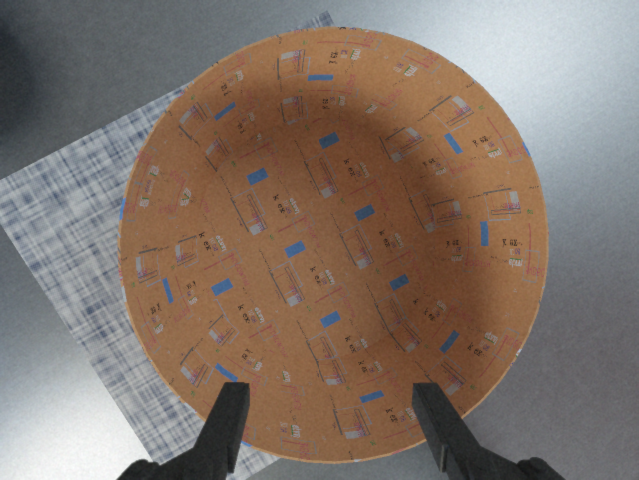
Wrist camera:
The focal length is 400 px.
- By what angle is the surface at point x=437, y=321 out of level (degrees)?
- 81 degrees
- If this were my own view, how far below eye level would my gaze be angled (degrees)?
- 83 degrees
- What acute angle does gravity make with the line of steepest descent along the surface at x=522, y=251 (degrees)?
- 1 degree
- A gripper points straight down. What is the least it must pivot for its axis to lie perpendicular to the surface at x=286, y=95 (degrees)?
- 82 degrees
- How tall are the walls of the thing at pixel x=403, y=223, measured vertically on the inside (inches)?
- 5.5 inches
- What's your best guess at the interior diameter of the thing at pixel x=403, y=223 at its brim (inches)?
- 10.1 inches
